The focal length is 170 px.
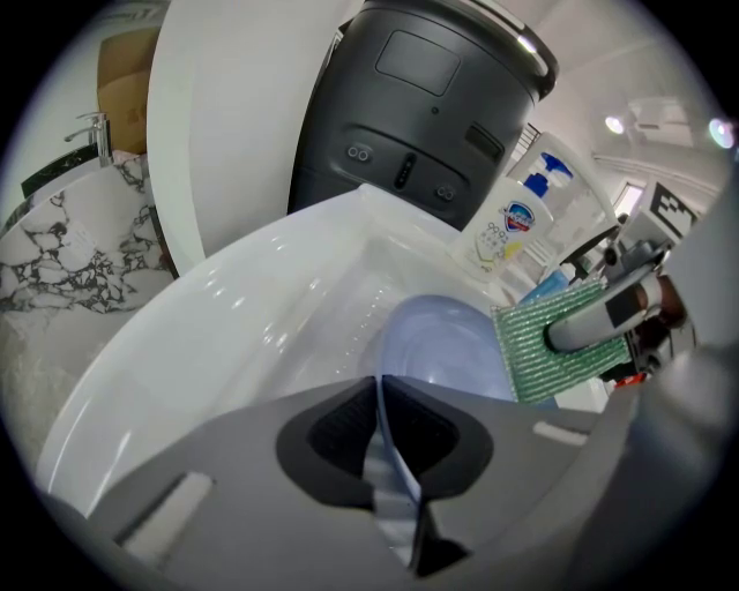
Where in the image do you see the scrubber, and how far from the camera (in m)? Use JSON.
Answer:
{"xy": [525, 348], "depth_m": 0.111}

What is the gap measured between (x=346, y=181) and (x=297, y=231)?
33.1cm

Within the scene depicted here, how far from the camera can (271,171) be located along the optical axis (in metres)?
0.273

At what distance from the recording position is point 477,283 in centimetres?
24.1

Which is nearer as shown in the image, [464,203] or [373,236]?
[373,236]

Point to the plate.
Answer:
(445,352)

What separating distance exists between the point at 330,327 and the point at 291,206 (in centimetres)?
43.8

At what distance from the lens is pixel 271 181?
291 millimetres

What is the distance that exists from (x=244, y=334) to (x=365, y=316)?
4.78 inches

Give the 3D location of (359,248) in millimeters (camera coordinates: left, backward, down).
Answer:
(14, -177, -46)

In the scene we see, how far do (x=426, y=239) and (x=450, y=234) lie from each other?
5.8cm

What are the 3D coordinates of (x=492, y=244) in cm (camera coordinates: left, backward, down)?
(-16.2, -20.4, -6.6)

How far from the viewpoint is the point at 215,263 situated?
7.9 cm

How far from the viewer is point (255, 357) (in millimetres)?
74

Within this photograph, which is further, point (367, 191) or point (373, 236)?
point (367, 191)

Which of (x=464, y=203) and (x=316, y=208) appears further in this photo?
(x=464, y=203)

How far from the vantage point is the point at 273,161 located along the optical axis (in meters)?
0.260

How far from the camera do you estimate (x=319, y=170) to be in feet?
1.188

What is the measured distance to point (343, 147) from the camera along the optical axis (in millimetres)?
325
